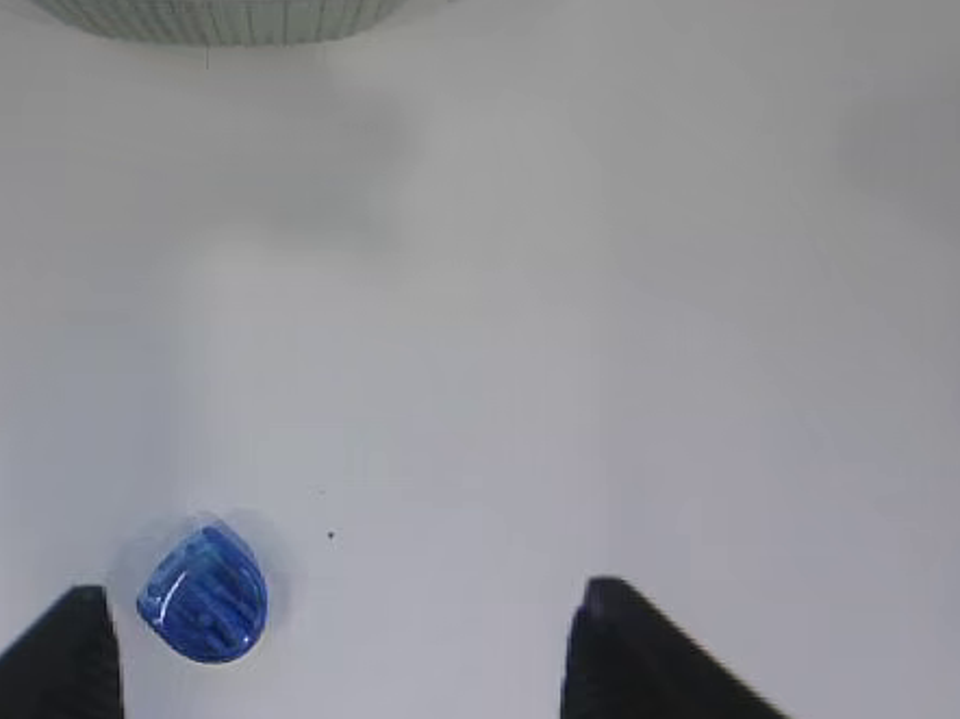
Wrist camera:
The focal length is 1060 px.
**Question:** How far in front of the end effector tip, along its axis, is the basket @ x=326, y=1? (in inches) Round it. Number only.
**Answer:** 9

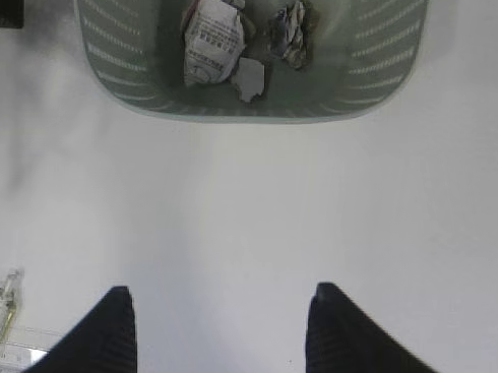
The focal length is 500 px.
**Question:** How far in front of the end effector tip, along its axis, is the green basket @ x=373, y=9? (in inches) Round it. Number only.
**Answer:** 8

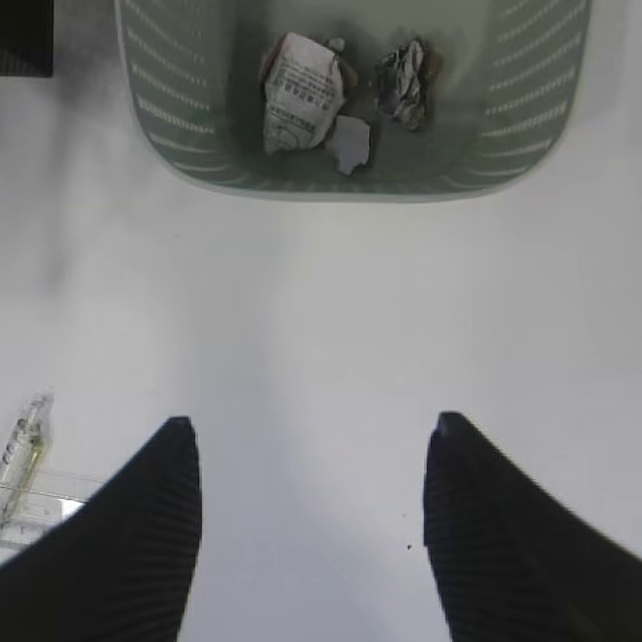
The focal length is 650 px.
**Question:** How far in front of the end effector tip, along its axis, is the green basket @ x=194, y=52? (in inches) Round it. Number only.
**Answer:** 8

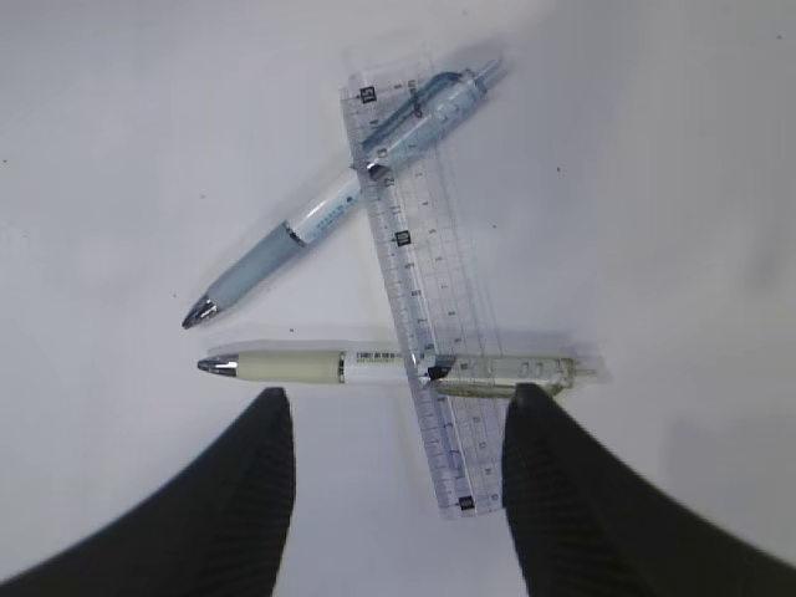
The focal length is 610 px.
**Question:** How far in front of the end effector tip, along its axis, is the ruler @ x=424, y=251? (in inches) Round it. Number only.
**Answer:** 4

